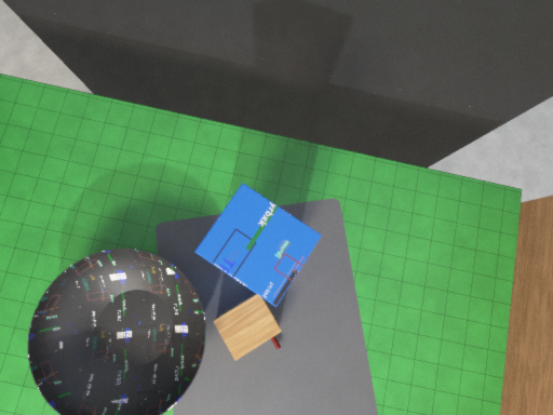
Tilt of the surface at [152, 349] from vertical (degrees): 90
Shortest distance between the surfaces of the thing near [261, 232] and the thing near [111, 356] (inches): 2.1
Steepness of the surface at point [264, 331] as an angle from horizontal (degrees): 0
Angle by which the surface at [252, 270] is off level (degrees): 0
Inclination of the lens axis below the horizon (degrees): 81
